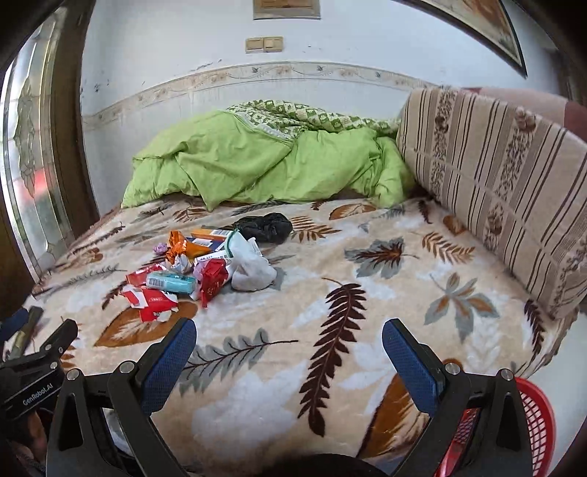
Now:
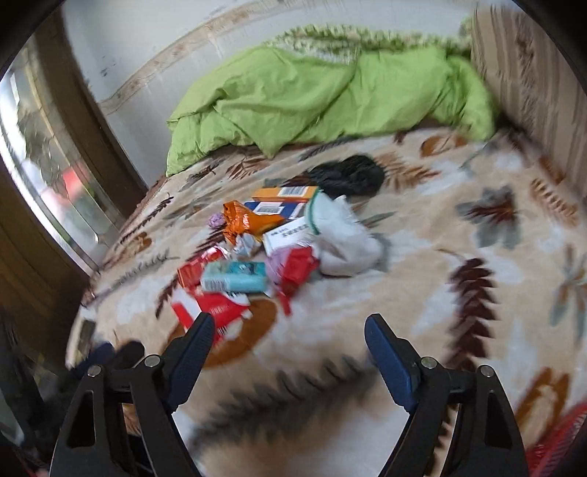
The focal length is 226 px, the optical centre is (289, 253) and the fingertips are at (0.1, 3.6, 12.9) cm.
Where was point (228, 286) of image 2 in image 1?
[165, 285]
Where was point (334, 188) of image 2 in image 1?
[250, 233]
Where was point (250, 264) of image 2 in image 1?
[182, 276]
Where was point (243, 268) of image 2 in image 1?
[177, 277]
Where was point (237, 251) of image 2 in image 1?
[174, 267]
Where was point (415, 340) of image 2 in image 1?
[294, 329]
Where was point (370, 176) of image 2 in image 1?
[279, 227]
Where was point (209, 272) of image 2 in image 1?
[152, 275]
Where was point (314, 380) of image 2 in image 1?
[219, 351]
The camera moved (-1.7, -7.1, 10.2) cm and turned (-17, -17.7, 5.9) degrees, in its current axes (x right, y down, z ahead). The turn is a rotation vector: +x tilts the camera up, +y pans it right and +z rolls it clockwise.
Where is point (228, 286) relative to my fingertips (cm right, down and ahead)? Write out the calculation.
Match in image 1: (165, 285)
Lens distortion: too large to triangulate
Depth by eye ≈ 23.8 cm
Right of the camera ≈ -6.7 cm
Down from the camera ≈ 3.6 cm
Offset = (right, down, depth) - fingertips = (-6.7, 3.6, 23.8) - (0.1, 3.6, 12.9) = (-6.8, 0.0, 10.9) cm
Between the fingers? no
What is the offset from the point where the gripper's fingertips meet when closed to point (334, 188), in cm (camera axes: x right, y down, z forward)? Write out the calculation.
Match in image 1: (250, 233)
Lens distortion: too large to triangulate
Depth by eye ≈ 31.0 cm
Right of the camera ≈ 6.4 cm
Down from the camera ≈ -9.3 cm
Offset = (right, down, depth) - fingertips = (6.4, -9.3, 31.0) - (0.1, 3.6, 12.9) = (6.3, -12.9, 18.1) cm
Between the fingers? no
